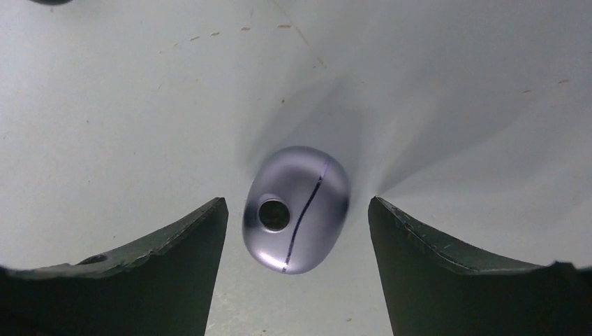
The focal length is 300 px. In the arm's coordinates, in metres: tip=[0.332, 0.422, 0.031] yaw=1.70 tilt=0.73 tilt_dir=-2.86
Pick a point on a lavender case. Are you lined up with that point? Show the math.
Lavender case: pixel (296, 208)
Going straight down, the gripper lands at: (297, 204)
Gap right in the image: about 0.001 m
Gap up in the image: about 0.002 m
Image right, in the arm's axes = (cos(yaw), sin(yaw)) = (cos(1.70), sin(1.70)) = (-0.129, 0.992)
Image up, in the arm's axes = (-sin(yaw), cos(yaw)) = (-0.992, -0.129)
Move = gap right * image right + gap up * image up = 0.001 * (-0.129, 0.992) + 0.002 * (-0.992, -0.129) = (-0.002, 0.001) m
Goal = tip + move = (0.332, 0.422) + (-0.002, 0.001) = (0.330, 0.423) m
Distance to move = sqrt((-0.002)^2 + 0.001^2) = 0.002 m
Lined up (within 0.02 m)? 0.002 < 0.02, so yes
